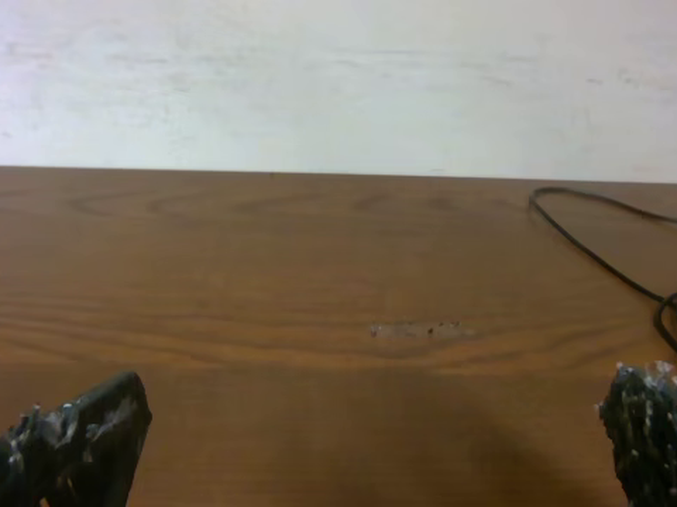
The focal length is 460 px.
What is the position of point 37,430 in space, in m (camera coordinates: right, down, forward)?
(-0.046, 0.027, 0.072)

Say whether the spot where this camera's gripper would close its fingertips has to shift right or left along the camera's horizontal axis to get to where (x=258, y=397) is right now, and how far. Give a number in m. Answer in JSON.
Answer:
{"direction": "left", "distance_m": 0.058}

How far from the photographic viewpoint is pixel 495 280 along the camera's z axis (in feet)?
1.34

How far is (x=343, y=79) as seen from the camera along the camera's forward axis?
1.818 ft

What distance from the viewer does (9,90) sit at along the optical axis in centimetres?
59.0

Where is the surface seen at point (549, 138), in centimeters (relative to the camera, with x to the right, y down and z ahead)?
(27.3, -14.9, 57.3)

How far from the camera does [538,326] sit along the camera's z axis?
35.7 centimetres

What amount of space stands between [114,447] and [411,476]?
0.21 metres

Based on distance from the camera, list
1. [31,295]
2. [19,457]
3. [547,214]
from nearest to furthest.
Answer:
[19,457] < [31,295] < [547,214]

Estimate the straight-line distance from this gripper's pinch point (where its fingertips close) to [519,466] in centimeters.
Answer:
20.9

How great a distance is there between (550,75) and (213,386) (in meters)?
0.51

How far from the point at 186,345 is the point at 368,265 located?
175mm

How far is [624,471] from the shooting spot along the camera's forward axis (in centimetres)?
8.6

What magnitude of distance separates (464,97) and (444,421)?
41.2cm

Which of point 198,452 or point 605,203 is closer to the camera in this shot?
point 198,452

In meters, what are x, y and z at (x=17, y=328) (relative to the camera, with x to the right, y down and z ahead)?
(-0.247, 0.058, 0.366)

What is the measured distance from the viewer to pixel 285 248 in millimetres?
460

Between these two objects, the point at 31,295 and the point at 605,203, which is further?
the point at 605,203

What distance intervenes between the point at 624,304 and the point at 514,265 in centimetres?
9.9

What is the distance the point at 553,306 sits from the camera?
378 mm

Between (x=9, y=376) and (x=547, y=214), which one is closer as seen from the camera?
(x=9, y=376)

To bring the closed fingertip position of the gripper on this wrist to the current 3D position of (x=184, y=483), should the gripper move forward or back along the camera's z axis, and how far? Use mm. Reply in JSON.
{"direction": "forward", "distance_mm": 161}

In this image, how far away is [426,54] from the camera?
0.53 metres

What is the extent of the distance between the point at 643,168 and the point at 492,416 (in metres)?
0.48

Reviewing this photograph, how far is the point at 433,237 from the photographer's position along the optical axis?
476 mm

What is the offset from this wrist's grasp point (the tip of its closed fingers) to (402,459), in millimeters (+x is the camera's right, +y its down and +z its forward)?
(32, 86, 169)

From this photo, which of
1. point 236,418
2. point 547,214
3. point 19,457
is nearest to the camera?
point 19,457
